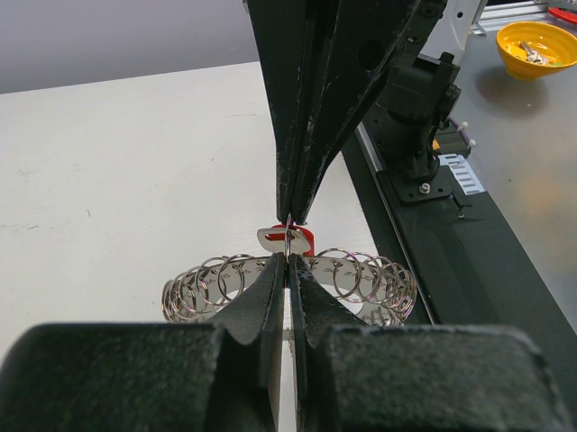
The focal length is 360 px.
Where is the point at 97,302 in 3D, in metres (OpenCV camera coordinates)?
(-0.212, 0.089, 0.386)

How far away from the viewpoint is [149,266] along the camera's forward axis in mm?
409

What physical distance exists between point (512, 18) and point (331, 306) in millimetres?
831

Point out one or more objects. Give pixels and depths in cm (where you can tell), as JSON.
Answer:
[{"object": "band", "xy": [216, 283]}, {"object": "yellow bowl", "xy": [541, 45], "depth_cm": 58.6}, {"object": "red tag", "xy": [310, 240]}]

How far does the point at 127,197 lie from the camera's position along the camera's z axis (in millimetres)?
466

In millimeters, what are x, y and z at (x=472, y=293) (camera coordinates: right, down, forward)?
(196, 78, 379)

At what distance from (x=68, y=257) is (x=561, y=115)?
71.7cm

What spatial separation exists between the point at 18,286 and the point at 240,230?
259 millimetres

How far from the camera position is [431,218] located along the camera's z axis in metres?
0.43

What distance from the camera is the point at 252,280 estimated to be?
0.543 ft

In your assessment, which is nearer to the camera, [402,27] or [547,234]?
[402,27]

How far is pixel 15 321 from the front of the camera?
14.79 inches

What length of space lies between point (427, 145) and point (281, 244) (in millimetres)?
366

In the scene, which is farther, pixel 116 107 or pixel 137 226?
pixel 116 107

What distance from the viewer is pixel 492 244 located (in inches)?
16.21

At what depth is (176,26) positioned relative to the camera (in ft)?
2.02

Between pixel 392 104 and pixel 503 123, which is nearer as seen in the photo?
pixel 392 104

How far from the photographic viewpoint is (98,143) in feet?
1.72
